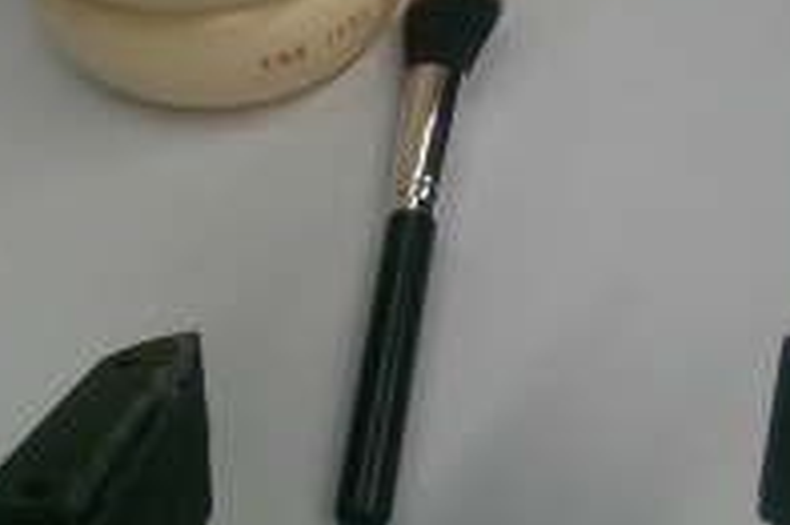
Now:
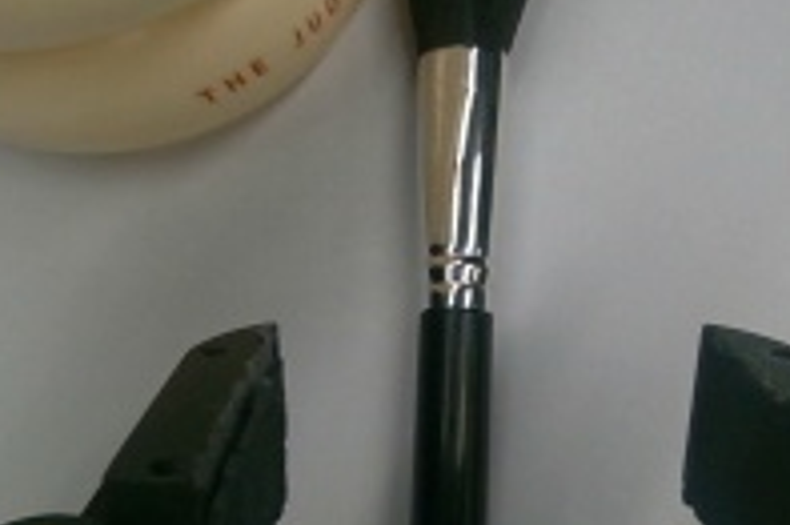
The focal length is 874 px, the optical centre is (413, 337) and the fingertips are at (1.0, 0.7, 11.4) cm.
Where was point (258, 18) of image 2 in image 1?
[306, 18]
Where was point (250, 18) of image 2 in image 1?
[301, 16]
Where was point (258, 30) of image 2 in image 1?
[305, 26]
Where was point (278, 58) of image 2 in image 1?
[314, 49]
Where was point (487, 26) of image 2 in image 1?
[456, 57]
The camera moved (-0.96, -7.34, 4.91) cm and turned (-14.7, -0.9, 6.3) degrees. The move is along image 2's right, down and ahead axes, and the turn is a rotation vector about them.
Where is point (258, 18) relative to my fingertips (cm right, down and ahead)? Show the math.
Match in image 1: (306, 18)
Lens distortion: small
Without the rotation = (306, 18) rotated by (14.7, 0.9, -6.3) degrees = (253, -252)
Disparity in y = -252 − 18 = -270 px
Pixels from centre = -252 − 337 = -589 px
Depth = (focal length × move down − pixels from centre × move ahead) / disparity = (874 × (-7.34) − (-589) × 4.91) / (-270) = (-6415.16 − (-2891.99)) / (-270) = -3523.17 / (-270) = 13.0 cm
Right of the camera = (x − centre x) × depth / focal length = (258 − 413) × 13.0 / 874 = -2.3 cm
Down from the camera = (y − centre y) × depth / focal length = (18 − 337) × 13.0 / 874 = -4.7 cm
Offset = (right, down, depth) − fingertips = (-2.3, -4.7, 13.0) − (1.0, 0.7, 11.4) = (-3.3, -5.4, 1.6) cm
Between the fingers? no
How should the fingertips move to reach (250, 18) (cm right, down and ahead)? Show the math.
Match in image 1: (301, 16)
Lens distortion: small
Without the rotation = (301, 16) rotated by (14.7, 0.9, -6.3) degrees = (247, -254)
Disparity in y = -254 − 18 = -272 px
Pixels from centre = -254 − 337 = -591 px
Depth = (focal length × move down − pixels from centre × move ahead) / disparity = (874 × (-7.34) − (-591) × 4.91) / (-272) = (-6415.16 − (-2901.81)) / (-272) = -3513.35 / (-272) = 12.9 cm
Right of the camera = (x − centre x) × depth / focal length = (250 − 413) × 12.9 / 874 = -2.4 cm
Down from the camera = (y − centre y) × depth / focal length = (18 − 337) × 12.9 / 874 = -4.7 cm
Offset = (right, down, depth) − fingertips = (-2.4, -4.7, 12.9) − (1.0, 0.7, 11.4) = (-3.4, -5.4, 1.5) cm
Between the fingers? no
